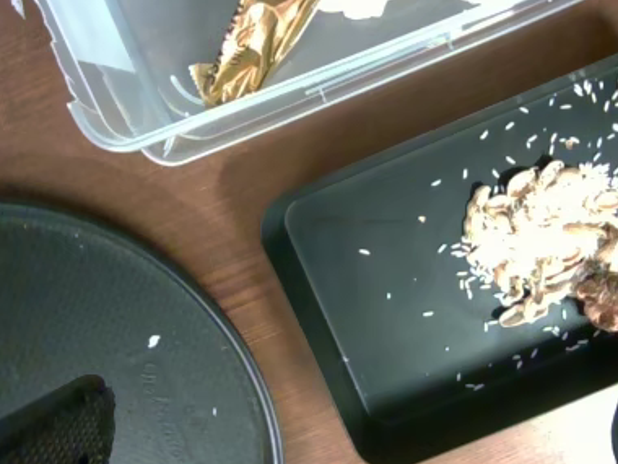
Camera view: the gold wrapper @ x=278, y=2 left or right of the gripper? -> The gold wrapper @ x=278, y=2? left.
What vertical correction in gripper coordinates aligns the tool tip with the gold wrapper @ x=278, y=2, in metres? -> Go 0.057 metres up.
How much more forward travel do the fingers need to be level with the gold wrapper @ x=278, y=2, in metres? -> About 0.234 metres, forward only.
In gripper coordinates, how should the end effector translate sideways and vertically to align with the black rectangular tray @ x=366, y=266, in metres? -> You'd move 0.003 metres right and 0.105 metres down.
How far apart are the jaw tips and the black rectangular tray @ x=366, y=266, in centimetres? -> That's about 25.2 centimetres.
